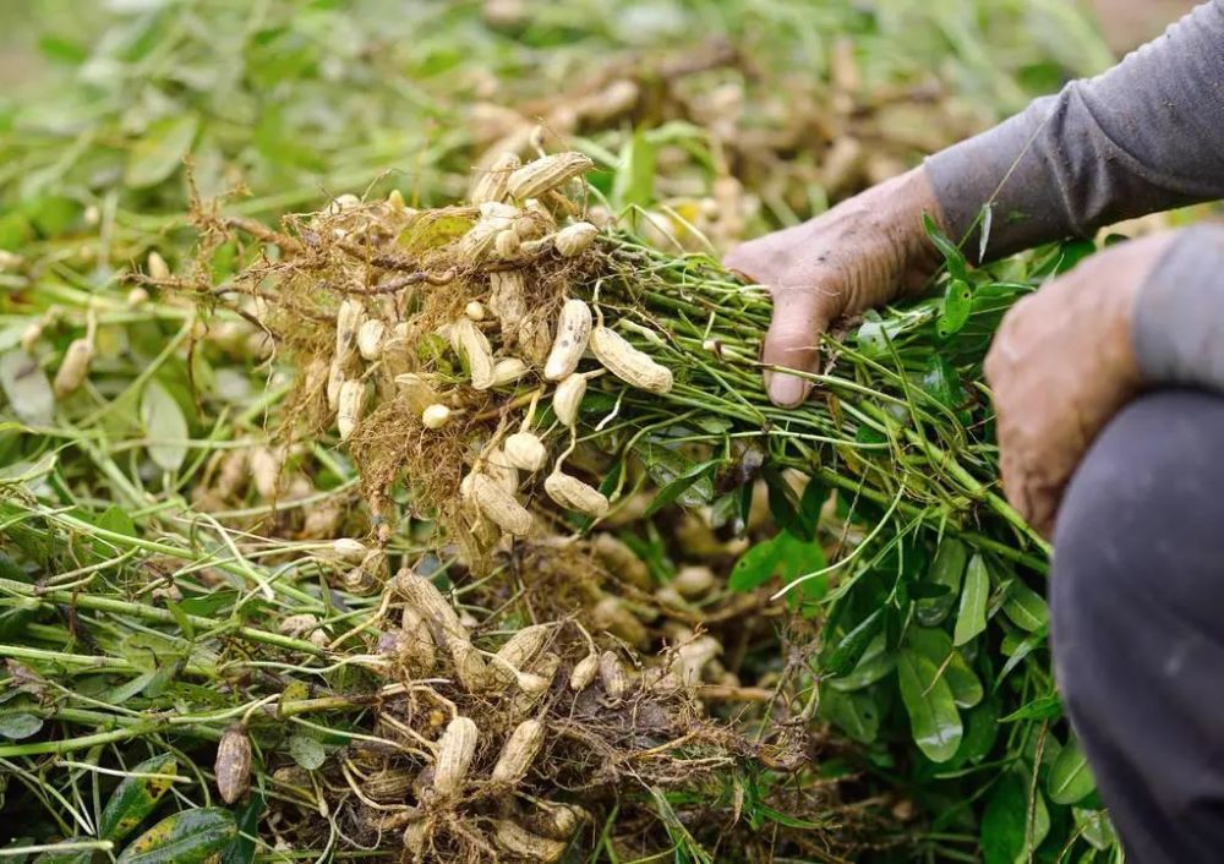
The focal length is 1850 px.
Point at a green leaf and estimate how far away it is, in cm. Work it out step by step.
Location: (184, 838)
Opposite edges: (119, 857), (236, 825)
Span in the image = sqrt((236 - 119)**2 + (857 - 825)**2) = 121 px
Physical span ~ 5.0 cm
Distance from the camera = focal length * physical span / span in the image = 1850 * 5.0 / 121 = 76.4 cm
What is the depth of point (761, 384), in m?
0.820
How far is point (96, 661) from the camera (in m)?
0.782
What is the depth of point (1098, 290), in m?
0.647
